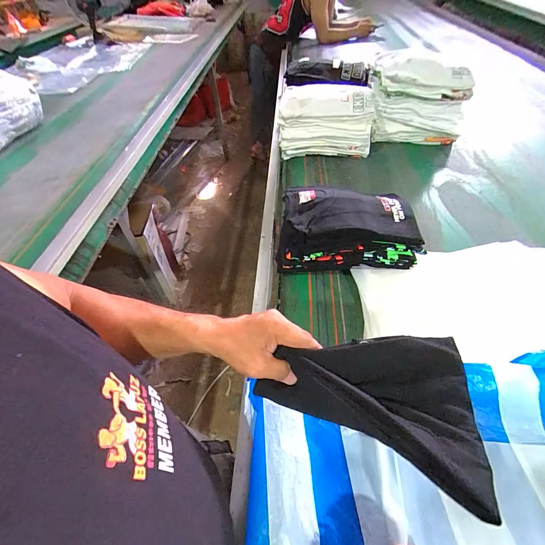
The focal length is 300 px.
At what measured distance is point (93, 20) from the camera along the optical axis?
1.975 meters

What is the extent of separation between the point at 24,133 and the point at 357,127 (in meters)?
1.286

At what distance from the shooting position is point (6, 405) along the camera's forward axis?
0.494 ft

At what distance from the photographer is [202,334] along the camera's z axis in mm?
370

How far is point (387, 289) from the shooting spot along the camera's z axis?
61.2cm

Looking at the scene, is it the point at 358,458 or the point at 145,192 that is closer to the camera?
the point at 358,458

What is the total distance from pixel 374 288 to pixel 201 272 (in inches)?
56.19

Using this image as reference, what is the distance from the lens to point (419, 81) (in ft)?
2.940

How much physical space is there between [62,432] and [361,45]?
2.658 m

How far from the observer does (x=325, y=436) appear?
441 mm

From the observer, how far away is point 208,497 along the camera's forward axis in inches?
10.95

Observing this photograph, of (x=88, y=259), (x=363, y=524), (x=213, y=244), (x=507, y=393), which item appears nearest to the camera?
(x=363, y=524)

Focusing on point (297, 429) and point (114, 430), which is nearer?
point (114, 430)

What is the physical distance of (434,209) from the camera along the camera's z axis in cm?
77.8

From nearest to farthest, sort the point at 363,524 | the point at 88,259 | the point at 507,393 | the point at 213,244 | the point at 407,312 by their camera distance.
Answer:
the point at 363,524 → the point at 507,393 → the point at 407,312 → the point at 88,259 → the point at 213,244

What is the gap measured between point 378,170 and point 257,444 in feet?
2.690

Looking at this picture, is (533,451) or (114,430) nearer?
(114,430)

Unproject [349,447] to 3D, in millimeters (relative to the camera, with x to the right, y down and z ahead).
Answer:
(113, 256, 434)

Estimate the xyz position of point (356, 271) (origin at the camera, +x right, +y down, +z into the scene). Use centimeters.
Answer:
(17.7, -0.2, 62.6)

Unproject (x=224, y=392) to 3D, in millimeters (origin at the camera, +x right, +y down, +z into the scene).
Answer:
(-215, 541, 1330)

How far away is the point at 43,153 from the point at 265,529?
136.3 cm

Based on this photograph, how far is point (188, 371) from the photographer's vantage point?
1.375 m

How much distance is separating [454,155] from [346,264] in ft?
2.125
